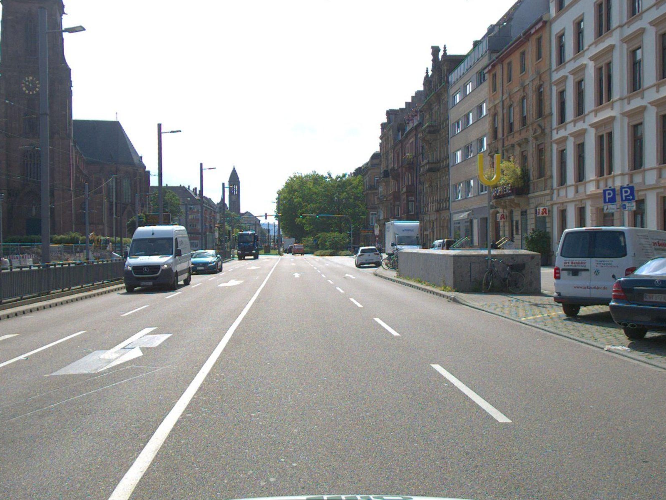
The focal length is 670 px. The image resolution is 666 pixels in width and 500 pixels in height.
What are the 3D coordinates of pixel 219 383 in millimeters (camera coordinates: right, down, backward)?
(-1298, 1447, -7663)

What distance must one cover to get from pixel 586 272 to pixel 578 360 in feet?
19.7

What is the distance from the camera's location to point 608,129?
35.0 m

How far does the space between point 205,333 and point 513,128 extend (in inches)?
1635

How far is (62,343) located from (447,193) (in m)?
60.7

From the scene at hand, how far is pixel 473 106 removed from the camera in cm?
6027

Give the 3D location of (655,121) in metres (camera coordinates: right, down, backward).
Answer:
(14.91, -5.67, -31.27)

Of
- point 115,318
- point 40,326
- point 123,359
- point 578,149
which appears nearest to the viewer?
point 123,359

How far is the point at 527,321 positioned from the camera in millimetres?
14645

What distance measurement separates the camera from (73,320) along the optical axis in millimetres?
16378

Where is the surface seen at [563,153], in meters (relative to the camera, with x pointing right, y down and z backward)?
(14.03, -5.60, -41.06)

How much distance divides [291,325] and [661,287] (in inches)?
268

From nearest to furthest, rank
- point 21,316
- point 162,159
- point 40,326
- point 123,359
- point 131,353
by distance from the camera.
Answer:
point 123,359
point 131,353
point 40,326
point 21,316
point 162,159

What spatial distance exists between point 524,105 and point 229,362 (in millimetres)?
42640

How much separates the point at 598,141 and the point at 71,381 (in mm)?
33635

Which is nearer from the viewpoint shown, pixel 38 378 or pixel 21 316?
pixel 38 378

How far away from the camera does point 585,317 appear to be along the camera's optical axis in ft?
51.0

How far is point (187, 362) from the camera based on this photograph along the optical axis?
30.5 ft

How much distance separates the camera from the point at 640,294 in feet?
36.7

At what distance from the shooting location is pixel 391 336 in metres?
12.1

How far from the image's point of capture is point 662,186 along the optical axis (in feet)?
98.7

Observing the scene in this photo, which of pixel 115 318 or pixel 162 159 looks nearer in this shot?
pixel 115 318

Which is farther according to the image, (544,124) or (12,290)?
(544,124)
